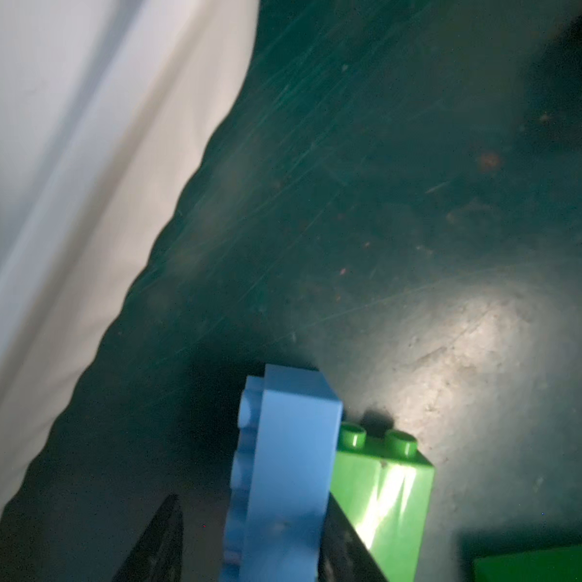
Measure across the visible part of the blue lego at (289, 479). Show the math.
True size ~ 2.4 cm
Opposite edges: (232, 471), (330, 485)
Size in the image = sqrt((330 - 232)**2 + (485 - 471)**2) = 99 px
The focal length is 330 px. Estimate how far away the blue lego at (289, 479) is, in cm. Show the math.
Distance = focal length * true size / size in the image = 330 * 2.4 / 99 = 8.0 cm
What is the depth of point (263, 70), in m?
0.10
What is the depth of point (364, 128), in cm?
10.1
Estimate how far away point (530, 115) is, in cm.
9.9
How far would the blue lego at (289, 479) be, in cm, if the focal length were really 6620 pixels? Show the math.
Distance = focal length * true size / size in the image = 6620 * 2.4 / 99 = 160.5 cm
